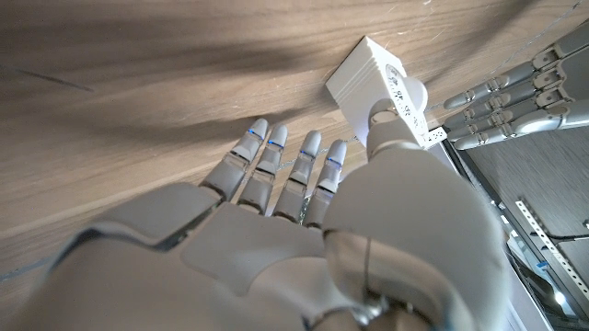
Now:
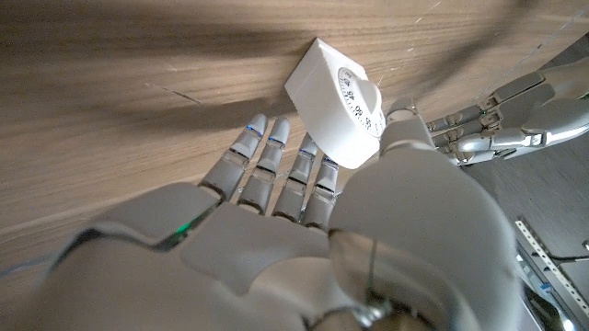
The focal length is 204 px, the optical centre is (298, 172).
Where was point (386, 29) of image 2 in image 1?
out of view
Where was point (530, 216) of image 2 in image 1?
[531, 196]
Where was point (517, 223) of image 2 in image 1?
[517, 204]
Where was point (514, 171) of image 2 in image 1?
[518, 150]
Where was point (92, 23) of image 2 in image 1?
out of view
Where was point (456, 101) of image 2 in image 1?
[470, 77]
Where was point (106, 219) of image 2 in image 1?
on the gripper
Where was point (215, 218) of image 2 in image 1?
on the gripper
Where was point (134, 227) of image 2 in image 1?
on the gripper
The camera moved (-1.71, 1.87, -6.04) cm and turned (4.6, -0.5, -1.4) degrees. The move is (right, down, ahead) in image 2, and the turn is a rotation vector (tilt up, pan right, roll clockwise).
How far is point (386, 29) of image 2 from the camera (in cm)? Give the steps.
In image 1: out of view, so can't triangulate
Depth: about 18.8 cm
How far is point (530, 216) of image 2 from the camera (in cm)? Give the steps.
In image 1: (531, 196)
Lens distortion: small
Without the rotation = (531, 196) rotated by (-4.6, 0.5, 1.4) degrees = (538, 219)
Disparity in x = 538 - 530 = 8 px, too small to triangulate
Depth: about 157.9 cm
